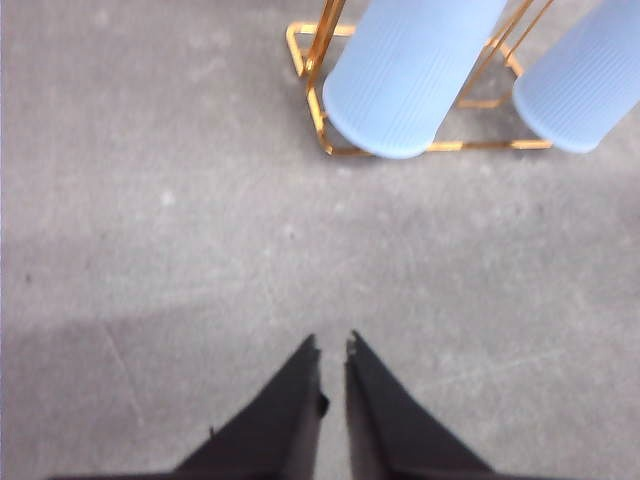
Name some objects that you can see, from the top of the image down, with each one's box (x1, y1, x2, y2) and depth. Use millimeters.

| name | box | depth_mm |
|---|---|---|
| light blue ribbed cup | [513, 0, 640, 153] | 329 |
| light blue ribbed cup | [323, 0, 506, 158] | 250 |
| gold wire rack | [286, 0, 554, 156] | 350 |

